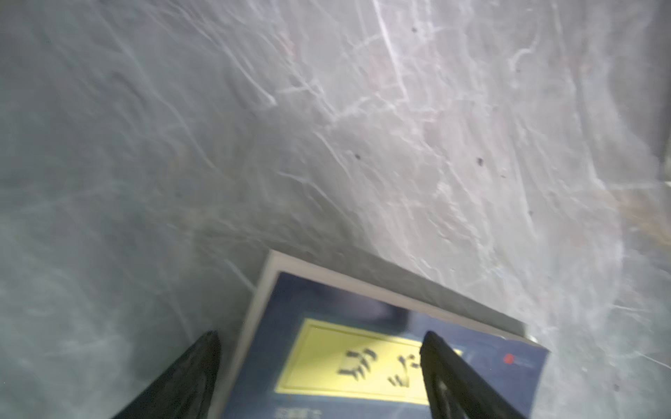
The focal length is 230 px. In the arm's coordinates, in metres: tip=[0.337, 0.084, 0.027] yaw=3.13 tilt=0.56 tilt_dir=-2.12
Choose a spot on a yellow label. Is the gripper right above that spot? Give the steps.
Yellow label: at (343, 361)
Spot straight below the gripper: (319, 347)
Error right in the picture ≈ 0.010 m
Error up in the picture ≈ -0.007 m
Picture right, in the arm's axes = (cos(yaw), sin(yaw)) = (cos(3.13), sin(3.13)) = (-1.000, 0.012)
Picture up, in the arm's axes = (-sin(yaw), cos(yaw)) = (-0.012, -1.000)
Move = error right · picture right + error up · picture up = 0.010 · (-1.000, 0.012) + (-0.007) · (-0.012, -1.000) = (-0.010, 0.007) m
New position = tip + move = (0.337, 0.084) + (-0.010, 0.007) = (0.327, 0.091) m
Length of the move = √((-0.010)² + 0.007²) = 0.012 m
Lined up (within 0.02 m)? 0.012 < 0.02, so yes
